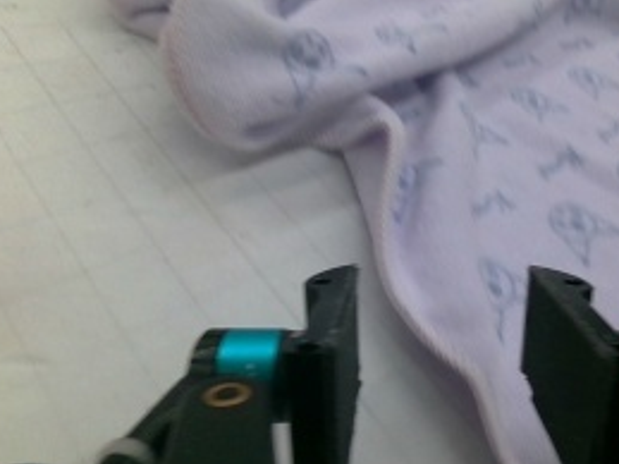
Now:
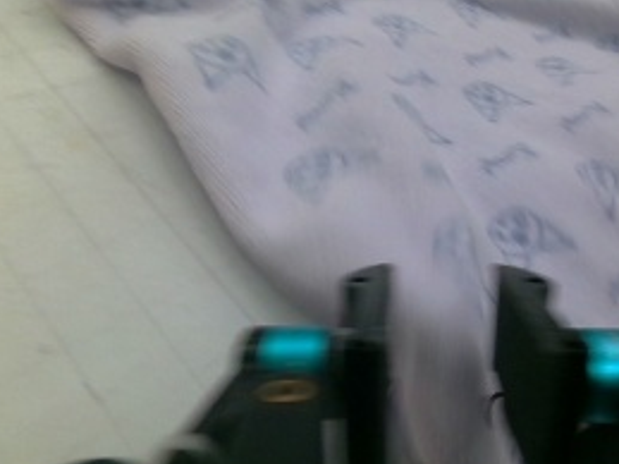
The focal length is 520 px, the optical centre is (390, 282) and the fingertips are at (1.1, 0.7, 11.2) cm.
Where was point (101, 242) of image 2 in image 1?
[199, 296]
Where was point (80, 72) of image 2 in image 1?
[169, 114]
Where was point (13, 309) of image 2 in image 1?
[118, 364]
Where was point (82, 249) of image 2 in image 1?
[181, 303]
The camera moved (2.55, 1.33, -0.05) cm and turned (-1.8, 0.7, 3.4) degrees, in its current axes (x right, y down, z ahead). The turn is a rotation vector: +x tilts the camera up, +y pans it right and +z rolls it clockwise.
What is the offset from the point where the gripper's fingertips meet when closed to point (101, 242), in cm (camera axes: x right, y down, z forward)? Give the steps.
Match in image 1: (199, 296)
Lens distortion: small
With the camera's turn undone = (199, 296) rotated by (1.8, -0.7, -3.4) degrees = (193, 291)
Parallax in x = 193 - 101 = 92 px
Pixels from centre = 193 - 390 = -197 px
Depth = (focal length * move right - pixels from centre * move ahead) / parallax = (520 * 2.55 - (-197) * (-0.05)) / 92 = (1326 - 9.85) / 92 = 1316.15 / 92 = 14.3 cm
Right of the camera = (x - centre x) * depth / focal length = (101 - 390) * 14.3 / 520 = -7.9 cm
Down from the camera = (y - centre y) * depth / focal length = (242 - 282) * 14.3 / 520 = -1.1 cm
Offset = (right, down, depth) - fingertips = (-7.9, -1.1, 14.3) - (1.1, 0.7, 11.2) = (-9.0, -1.8, 3.1) cm
Between the fingers? no
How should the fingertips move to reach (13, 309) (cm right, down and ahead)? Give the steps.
Match in image 1: (118, 364)
Lens distortion: small
With the camera's turn undone = (118, 364) rotated by (1.8, -0.7, -3.4) degrees = (116, 364)
Parallax in x = 116 - 13 = 103 px
Pixels from centre = 116 - 390 = -274 px
Depth = (focal length * move right - pixels from centre * move ahead) / parallax = (520 * 2.55 - (-274) * (-0.05)) / 103 = (1326 - 13.7) / 103 = 1312.3 / 103 = 12.7 cm
Right of the camera = (x - centre x) * depth / focal length = (13 - 390) * 12.7 / 520 = -9.2 cm
Down from the camera = (y - centre y) * depth / focal length = (309 - 282) * 12.7 / 520 = 0.7 cm
Offset = (right, down, depth) - fingertips = (-9.2, 0.7, 12.7) - (1.1, 0.7, 11.2) = (-10.3, 0.0, 1.5) cm
Between the fingers? no
